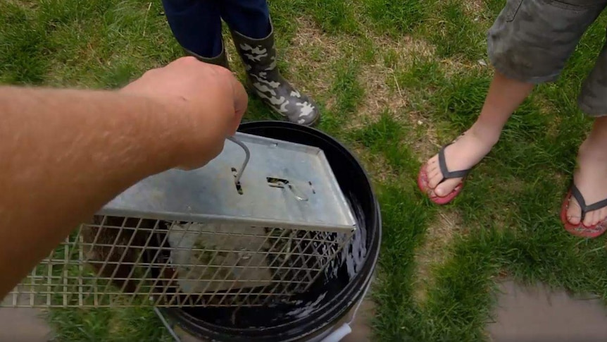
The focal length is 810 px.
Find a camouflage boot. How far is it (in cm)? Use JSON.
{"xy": [273, 80], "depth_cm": 142.3}
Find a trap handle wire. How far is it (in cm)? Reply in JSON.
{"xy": [246, 157], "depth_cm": 99.2}
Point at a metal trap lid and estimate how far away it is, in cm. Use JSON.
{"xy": [255, 194], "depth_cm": 99.2}
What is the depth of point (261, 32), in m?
1.32
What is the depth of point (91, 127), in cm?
76.3
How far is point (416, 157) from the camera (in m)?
1.45
